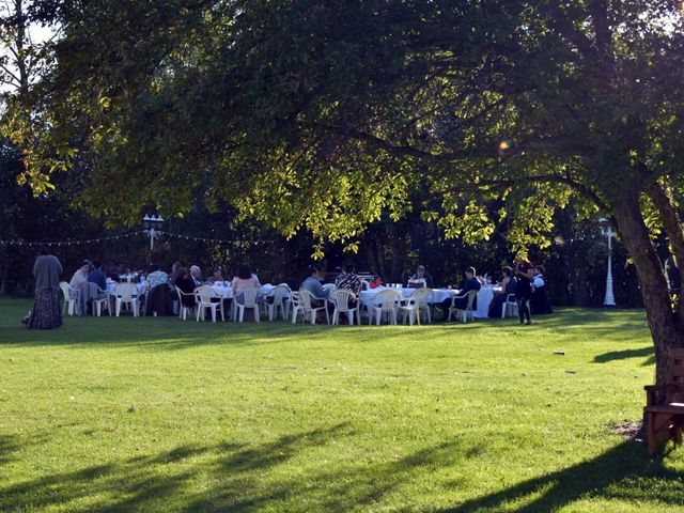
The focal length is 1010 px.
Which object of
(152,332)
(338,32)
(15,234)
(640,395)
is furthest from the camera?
(15,234)

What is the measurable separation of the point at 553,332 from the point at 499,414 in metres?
11.7

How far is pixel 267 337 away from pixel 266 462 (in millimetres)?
11871

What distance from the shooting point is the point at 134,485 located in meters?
6.95

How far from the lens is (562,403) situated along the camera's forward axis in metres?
10.4

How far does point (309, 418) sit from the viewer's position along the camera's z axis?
9570 millimetres

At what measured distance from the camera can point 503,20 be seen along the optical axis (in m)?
7.54

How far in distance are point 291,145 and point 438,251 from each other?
1131 inches

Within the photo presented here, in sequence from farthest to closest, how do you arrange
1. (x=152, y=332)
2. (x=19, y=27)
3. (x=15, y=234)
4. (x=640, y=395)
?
(x=15, y=234)
(x=152, y=332)
(x=640, y=395)
(x=19, y=27)

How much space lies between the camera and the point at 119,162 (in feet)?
27.0

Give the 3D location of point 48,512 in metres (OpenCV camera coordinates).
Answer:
(-1.81, 1.58, 6.22)

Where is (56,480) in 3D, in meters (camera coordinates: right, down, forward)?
(-2.01, 1.57, 7.08)

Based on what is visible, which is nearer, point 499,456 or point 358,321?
point 499,456

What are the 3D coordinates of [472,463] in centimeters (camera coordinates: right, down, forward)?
(99, 157, 765)

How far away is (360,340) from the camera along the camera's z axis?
19.0 meters

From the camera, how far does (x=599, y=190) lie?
7922 mm

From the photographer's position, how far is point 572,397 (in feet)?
35.9

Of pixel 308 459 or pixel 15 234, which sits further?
pixel 15 234

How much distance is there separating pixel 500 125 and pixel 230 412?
150 inches

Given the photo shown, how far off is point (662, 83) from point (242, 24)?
3.36m

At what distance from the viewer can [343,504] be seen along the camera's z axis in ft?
21.1

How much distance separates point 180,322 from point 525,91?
57.8 ft
